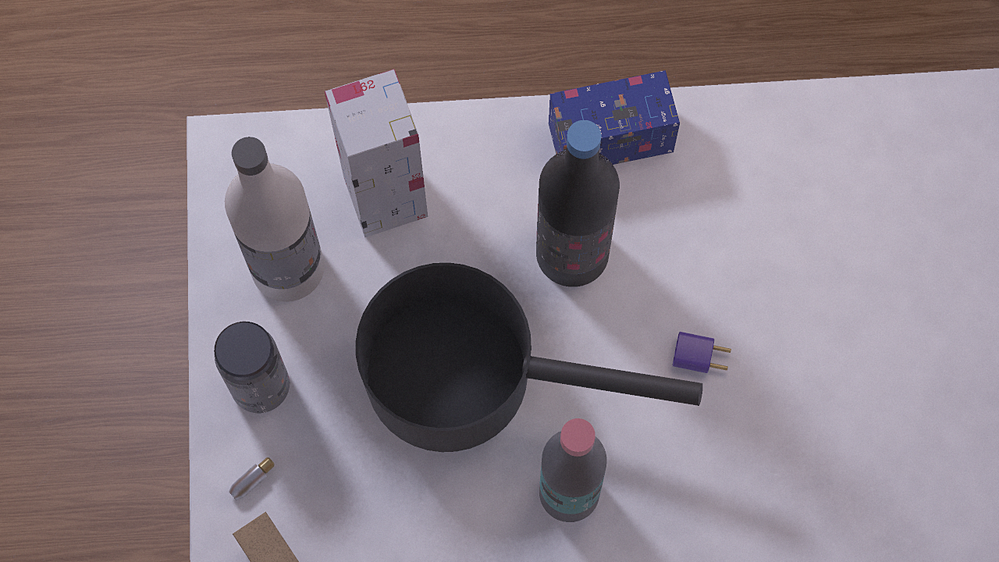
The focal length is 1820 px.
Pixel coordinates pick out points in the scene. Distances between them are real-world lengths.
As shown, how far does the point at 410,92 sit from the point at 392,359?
1183 millimetres

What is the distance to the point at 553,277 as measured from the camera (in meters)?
1.860

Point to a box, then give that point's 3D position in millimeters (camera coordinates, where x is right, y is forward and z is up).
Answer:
[378,152], at (-113, 1701, 120)

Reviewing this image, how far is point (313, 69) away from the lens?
297.4cm

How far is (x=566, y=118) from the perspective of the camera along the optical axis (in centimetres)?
184.9

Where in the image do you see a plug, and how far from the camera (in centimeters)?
[696, 353], 182.7 centimeters

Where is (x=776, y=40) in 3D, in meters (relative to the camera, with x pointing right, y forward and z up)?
(0.455, 2.988, 0.396)

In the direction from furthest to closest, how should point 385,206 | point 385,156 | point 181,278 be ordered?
1. point 181,278
2. point 385,206
3. point 385,156

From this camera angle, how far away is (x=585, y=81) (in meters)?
2.965

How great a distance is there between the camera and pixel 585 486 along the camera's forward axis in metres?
1.657

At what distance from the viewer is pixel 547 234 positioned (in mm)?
1763

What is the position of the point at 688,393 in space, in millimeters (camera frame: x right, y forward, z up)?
(178, 1706, -106)

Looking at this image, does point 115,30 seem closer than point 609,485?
No

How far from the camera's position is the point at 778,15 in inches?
118.23

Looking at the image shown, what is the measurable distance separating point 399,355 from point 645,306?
25.6 cm

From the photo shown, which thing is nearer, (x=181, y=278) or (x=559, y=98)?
(x=559, y=98)

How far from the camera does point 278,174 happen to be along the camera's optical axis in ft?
5.464

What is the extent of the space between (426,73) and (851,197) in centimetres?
120.1

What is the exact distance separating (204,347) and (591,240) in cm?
41.6
